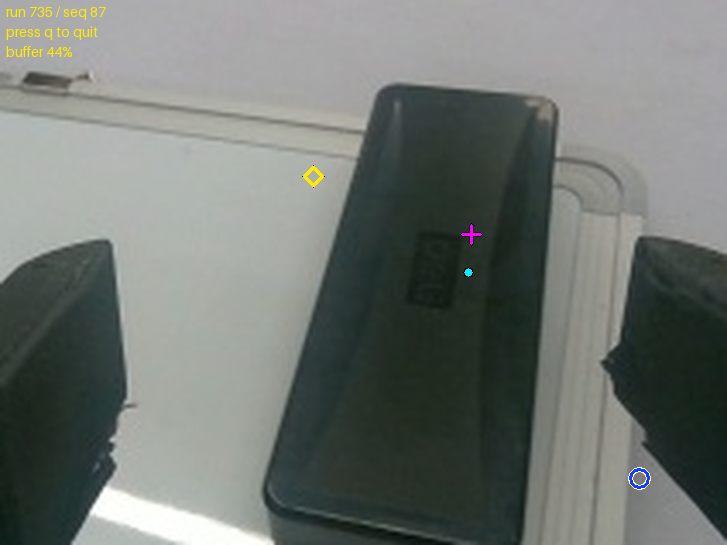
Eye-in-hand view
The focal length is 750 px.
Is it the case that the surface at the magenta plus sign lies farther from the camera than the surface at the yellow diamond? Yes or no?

No.

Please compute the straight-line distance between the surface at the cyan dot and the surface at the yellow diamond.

~79 mm.

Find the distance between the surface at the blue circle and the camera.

~180 mm.

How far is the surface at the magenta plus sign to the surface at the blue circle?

~71 mm.

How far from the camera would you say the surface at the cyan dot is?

~172 mm.

